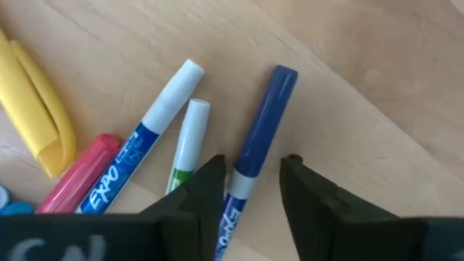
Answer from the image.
The pink marker at pixel 68,193 would fall on which page of a book spread, left or right, if the image is printed as-is? -> left
Reading the image from right to left, which do you come to first, the pink marker at pixel 68,193 or the blue marker at pixel 249,164? -> the blue marker
